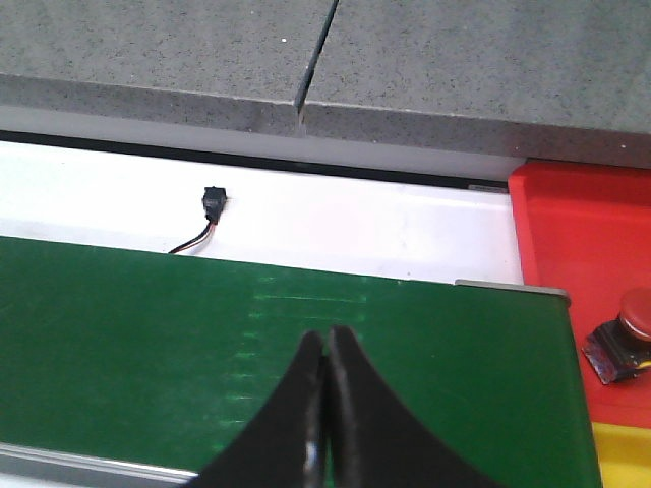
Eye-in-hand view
* **the yellow tray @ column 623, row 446 left/right from fingers:** right: 8 in
* **the red button side relative to gripper (left/right):** right
* **camera range to the red button:** 13 in
* **vertical aim offset for the yellow tray, gripper frame:** down: 7 in
* **fingertips to the yellow tray along approach axis:** 7 in
